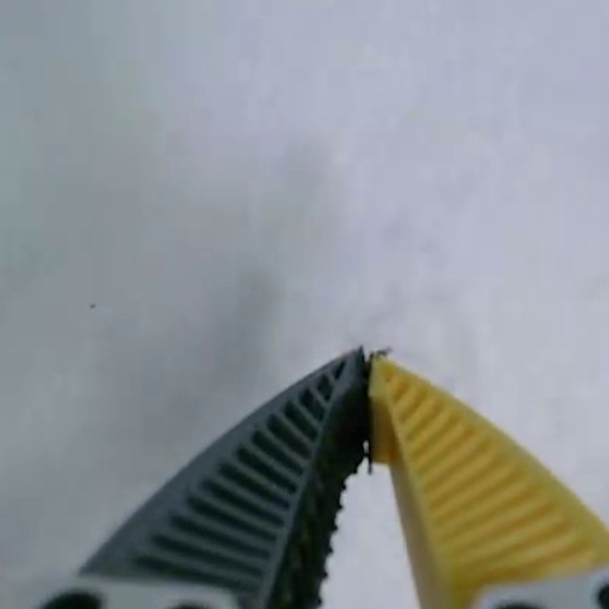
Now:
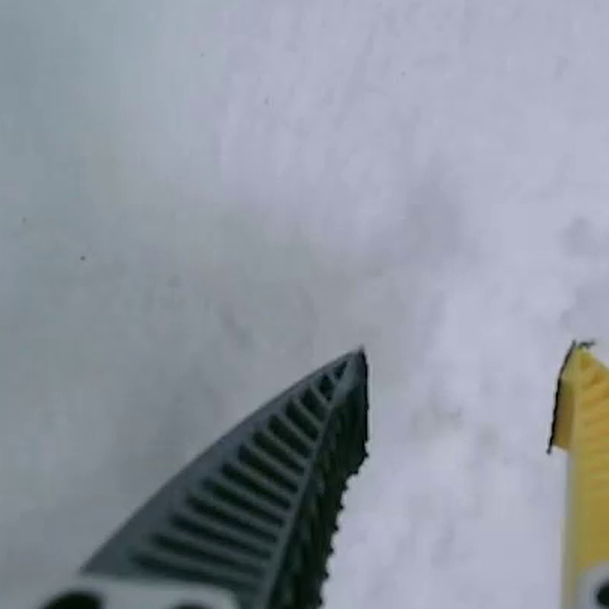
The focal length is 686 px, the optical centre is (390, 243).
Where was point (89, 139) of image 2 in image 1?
[105, 185]
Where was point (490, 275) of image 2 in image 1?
[523, 382]
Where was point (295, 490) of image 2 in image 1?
on the gripper
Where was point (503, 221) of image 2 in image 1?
[543, 323]
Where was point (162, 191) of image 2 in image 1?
[180, 252]
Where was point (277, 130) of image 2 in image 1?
[309, 196]
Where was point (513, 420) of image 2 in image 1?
hidden
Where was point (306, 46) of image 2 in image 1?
[348, 103]
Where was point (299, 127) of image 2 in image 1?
[334, 195]
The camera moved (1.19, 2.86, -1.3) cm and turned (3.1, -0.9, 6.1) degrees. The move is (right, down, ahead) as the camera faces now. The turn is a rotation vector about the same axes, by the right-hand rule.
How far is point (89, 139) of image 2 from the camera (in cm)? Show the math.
Match in image 1: (105, 185)
Lens distortion: small
With the camera's turn undone = (105, 185) rotated by (-3.1, 0.9, -6.1) degrees = (116, 252)
Disparity in y = 252 - 139 = 113 px
Pixels from centre = 252 - 243 = 9 px
Depth = (focal length * move down - pixels from centre * move ahead) / disparity = (686 * 2.86 - 9 * (-1.3)) / 113 = (1961.96 - (-11.7)) / 113 = 1973.66 / 113 = 17.5 cm
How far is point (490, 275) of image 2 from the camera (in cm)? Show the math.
Match in image 1: (523, 382)
Lens distortion: small
With the camera's turn undone = (523, 382) rotated by (-3.1, 0.9, -6.1) degrees = (552, 406)
Disparity in y = 406 - 275 = 131 px
Pixels from centre = 406 - 243 = 163 px
Depth = (focal length * move down - pixels from centre * move ahead) / disparity = (686 * 2.86 - 163 * (-1.3)) / 131 = (1961.96 - (-211.9)) / 131 = 2173.86 / 131 = 16.6 cm
